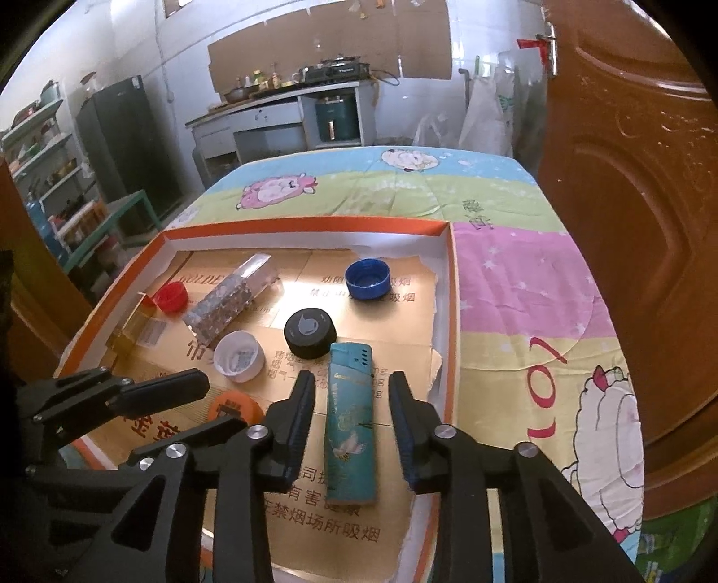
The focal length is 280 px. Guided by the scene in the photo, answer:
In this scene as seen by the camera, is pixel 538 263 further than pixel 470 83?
No

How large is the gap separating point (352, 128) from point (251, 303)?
1.542m

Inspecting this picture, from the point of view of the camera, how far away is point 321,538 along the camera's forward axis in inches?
3.68

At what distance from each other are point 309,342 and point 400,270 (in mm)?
86

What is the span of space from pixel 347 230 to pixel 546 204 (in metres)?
0.254

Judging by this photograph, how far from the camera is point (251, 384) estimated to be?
14.9 cm

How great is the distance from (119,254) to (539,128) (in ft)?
8.588

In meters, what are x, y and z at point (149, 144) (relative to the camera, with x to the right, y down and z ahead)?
(-1.871, -1.495, 1.683)

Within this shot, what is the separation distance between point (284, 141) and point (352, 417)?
78.40 inches

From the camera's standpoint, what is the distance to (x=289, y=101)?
3.906ft

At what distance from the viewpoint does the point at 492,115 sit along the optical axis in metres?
0.852

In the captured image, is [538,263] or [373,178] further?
[373,178]

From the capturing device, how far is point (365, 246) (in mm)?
213

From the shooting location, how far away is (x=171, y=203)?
2.159m

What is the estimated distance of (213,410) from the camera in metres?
0.127

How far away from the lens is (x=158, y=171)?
1898mm

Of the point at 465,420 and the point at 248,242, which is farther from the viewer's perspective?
the point at 248,242

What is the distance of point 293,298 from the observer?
19.2cm

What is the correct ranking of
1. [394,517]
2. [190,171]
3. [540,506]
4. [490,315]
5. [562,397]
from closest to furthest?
[540,506], [394,517], [562,397], [490,315], [190,171]

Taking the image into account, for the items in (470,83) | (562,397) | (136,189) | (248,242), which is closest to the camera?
(562,397)

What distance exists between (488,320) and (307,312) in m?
0.114

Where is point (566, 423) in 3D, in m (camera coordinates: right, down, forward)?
(0.118, 0.065, 0.110)

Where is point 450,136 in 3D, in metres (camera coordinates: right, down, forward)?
(0.453, -0.802, 1.068)
